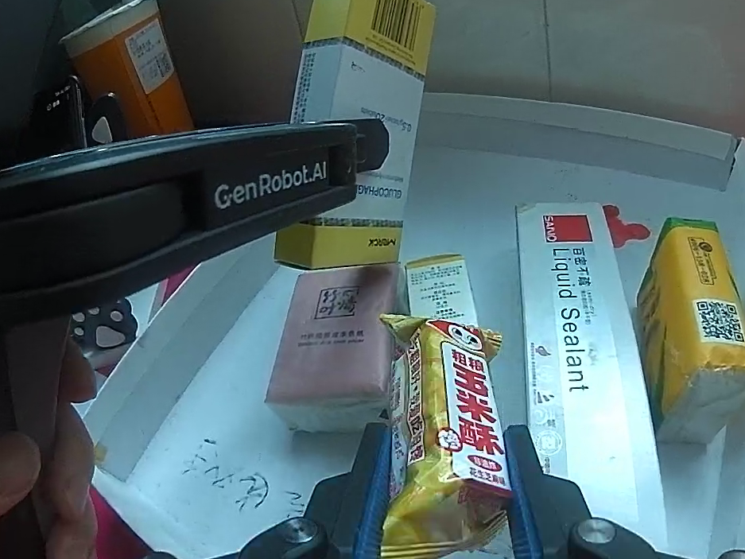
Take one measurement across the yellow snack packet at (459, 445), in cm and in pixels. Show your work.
Actual size ≈ 2.6 cm
Edges: (392, 445), (503, 445)
Apparent size = 503 - 392 = 111 px
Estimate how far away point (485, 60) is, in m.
0.300
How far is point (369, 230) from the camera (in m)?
0.183
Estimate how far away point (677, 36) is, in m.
0.234
